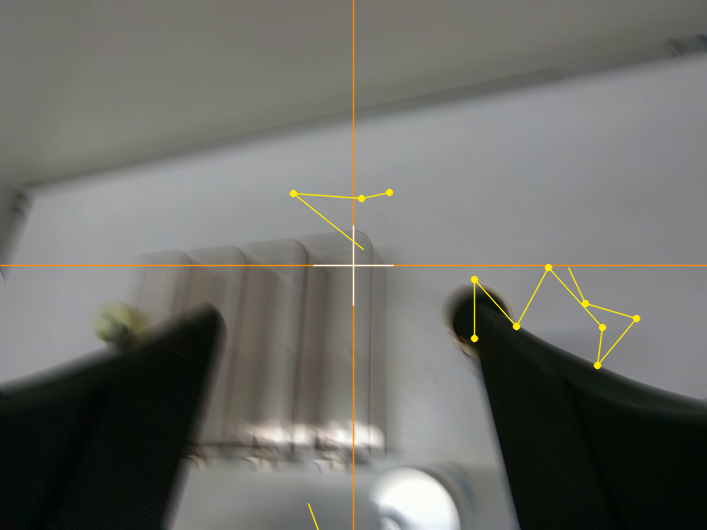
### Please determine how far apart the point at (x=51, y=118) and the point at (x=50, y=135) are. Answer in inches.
~1.9 inches

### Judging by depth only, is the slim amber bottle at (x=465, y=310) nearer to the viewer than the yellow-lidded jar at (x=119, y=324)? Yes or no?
Yes

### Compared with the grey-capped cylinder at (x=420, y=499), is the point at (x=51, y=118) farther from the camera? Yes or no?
Yes

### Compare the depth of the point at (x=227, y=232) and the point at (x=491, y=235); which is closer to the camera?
The point at (x=491, y=235) is closer.

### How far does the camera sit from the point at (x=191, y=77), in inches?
Estimated at 22.9 inches.

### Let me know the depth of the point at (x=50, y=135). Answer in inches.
Around 27.3 inches.

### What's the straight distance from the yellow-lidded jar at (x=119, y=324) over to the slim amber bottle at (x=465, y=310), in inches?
My estimate is 15.1 inches.

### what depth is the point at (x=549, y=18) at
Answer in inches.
It's roughly 19.8 inches from the lens.

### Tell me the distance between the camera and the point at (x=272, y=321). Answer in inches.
Somewhere near 21.4 inches.

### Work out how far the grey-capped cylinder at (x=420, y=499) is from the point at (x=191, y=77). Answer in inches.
The distance is about 22.5 inches.

